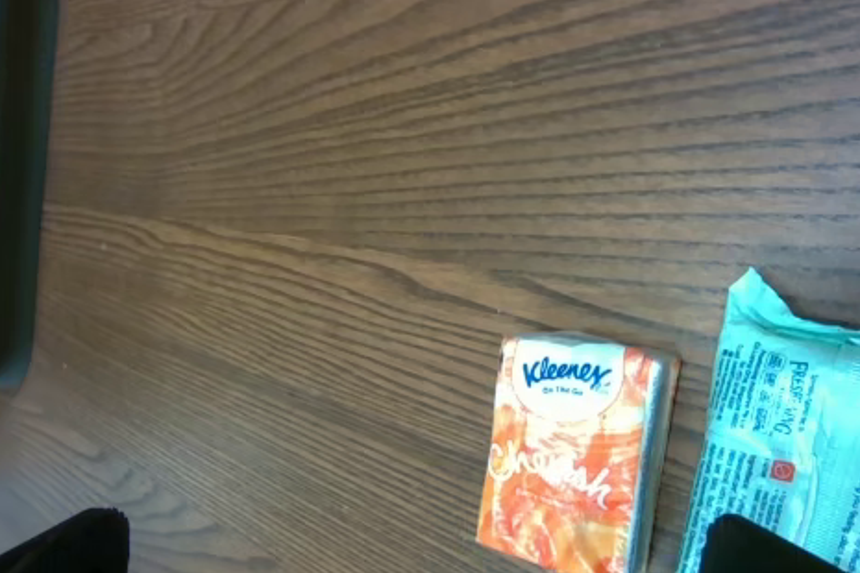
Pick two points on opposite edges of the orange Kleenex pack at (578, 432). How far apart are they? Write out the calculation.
Actual size ≈ 7.5 cm
Edges: (555, 571), (594, 336)
Size in the image = √((594 - 555)² + (571 - 336)²) = 238 px
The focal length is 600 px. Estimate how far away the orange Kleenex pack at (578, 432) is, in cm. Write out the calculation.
Distance from the camera = focal length · actual size / size in the image = 600 · 7.5 / 238 = 18.9 cm
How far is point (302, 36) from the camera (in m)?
0.293
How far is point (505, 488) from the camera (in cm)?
19.7
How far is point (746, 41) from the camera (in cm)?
18.0
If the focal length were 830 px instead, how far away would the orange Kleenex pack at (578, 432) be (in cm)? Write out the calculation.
Distance from the camera = focal length · actual size / size in the image = 830 · 7.5 / 238 = 26.2 cm
